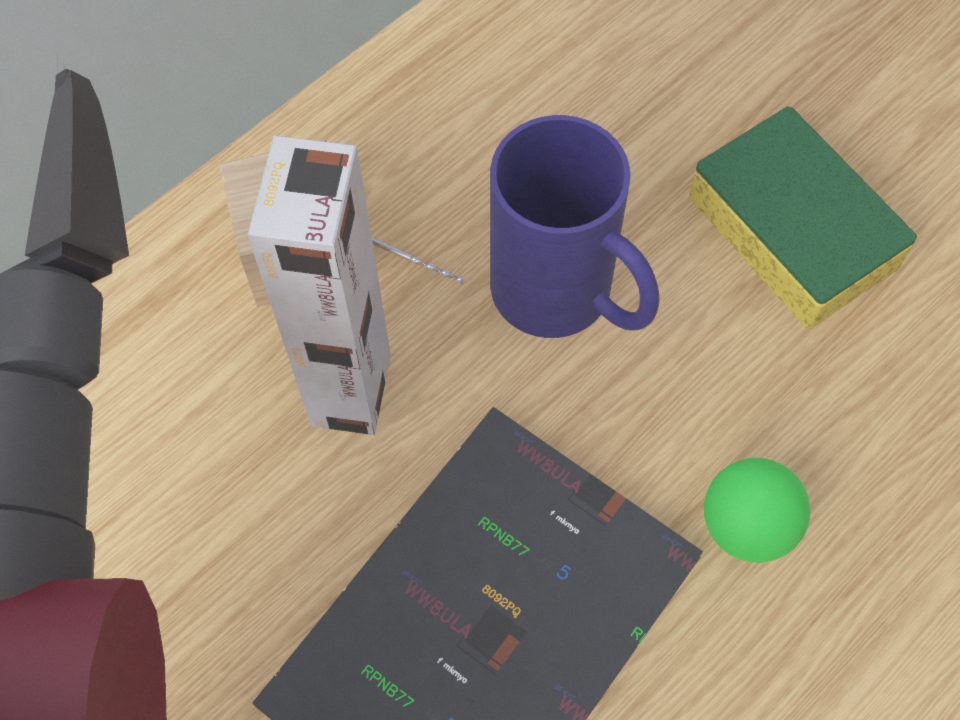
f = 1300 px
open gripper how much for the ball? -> About 5.1 cm across.
